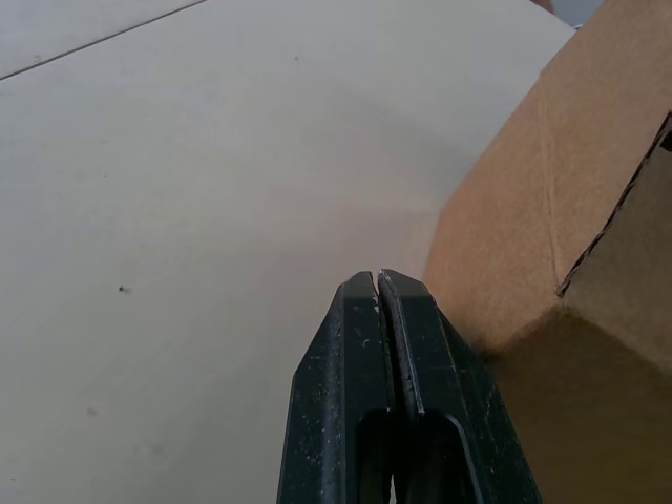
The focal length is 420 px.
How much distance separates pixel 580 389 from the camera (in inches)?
2.53

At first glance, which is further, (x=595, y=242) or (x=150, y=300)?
(x=150, y=300)

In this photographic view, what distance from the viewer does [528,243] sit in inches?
2.98

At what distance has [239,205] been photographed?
139 mm

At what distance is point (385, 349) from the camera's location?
6.6 cm

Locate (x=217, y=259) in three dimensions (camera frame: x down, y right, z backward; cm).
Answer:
(0.2, -3.5, -12.3)

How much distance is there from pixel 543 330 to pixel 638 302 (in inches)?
0.60

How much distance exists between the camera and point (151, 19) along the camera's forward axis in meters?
0.20

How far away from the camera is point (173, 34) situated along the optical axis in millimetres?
192

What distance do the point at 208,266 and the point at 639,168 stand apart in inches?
4.08

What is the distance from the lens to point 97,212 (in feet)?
0.39

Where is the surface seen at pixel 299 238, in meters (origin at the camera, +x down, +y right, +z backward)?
(-0.004, -0.012, -0.138)

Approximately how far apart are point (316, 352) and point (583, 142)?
6.6 cm

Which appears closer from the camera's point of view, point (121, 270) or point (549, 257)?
point (549, 257)

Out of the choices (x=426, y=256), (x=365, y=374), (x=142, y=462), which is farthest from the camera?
(x=426, y=256)

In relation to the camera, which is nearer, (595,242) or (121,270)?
(595,242)

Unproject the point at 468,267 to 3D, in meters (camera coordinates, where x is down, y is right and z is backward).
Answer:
(0.004, 0.032, -0.099)

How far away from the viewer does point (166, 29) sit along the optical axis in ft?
0.63

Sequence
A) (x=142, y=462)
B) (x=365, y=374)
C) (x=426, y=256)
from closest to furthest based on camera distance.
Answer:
(x=365, y=374)
(x=142, y=462)
(x=426, y=256)

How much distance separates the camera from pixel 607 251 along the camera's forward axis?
0.205 ft
